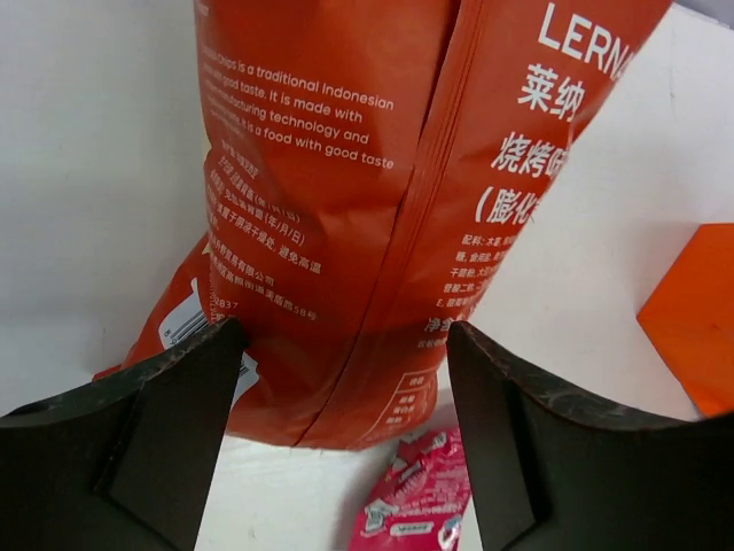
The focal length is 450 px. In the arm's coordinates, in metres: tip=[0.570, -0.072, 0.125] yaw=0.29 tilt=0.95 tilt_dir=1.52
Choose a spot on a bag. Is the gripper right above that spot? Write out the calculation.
Bag: at (391, 137)
Spot straight below the gripper: (342, 330)
Offset right in the picture: about -0.006 m (measured in the arm's xy plane; from this camera angle, the point appears right of the landing spot)
Offset up in the picture: about 0.051 m
Picture right, in the arm's axes = (cos(yaw), sin(yaw)) = (cos(0.29), sin(0.29)) = (0.958, 0.286)
Picture up, in the arm's axes = (-sin(yaw), cos(yaw)) = (-0.286, 0.958)
Move = offset right * picture right + offset up * picture up = -0.006 * (0.958, 0.286) + 0.051 * (-0.286, 0.958) = (-0.020, 0.047) m
Goal = tip + move = (0.570, -0.072) + (-0.020, 0.047) = (0.550, -0.025) m
Length of the move = sqrt((-0.020)^2 + 0.047^2) = 0.051 m
Lined up (within 0.02 m)? 0.051 >= 0.02, so no
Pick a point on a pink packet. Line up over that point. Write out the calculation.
Pink packet: at (416, 504)
Spot straight below the gripper: (342, 330)
Offset right in the picture: about 0.088 m
Offset up in the picture: about -0.121 m
Picture right, in the arm's axes = (cos(yaw), sin(yaw)) = (cos(0.29), sin(0.29)) = (0.958, 0.286)
Picture up, in the arm's axes = (-sin(yaw), cos(yaw)) = (-0.286, 0.958)
Move = offset right * picture right + offset up * picture up = 0.088 * (0.958, 0.286) + (-0.121) * (-0.286, 0.958) = (0.119, -0.091) m
Goal = tip + move = (0.570, -0.072) + (0.119, -0.091) = (0.689, -0.163) m
Length of the move = sqrt(0.119^2 + (-0.091)^2) = 0.150 m
Lined up to begin with (within 0.02 m)? 0.150 >= 0.02, so no
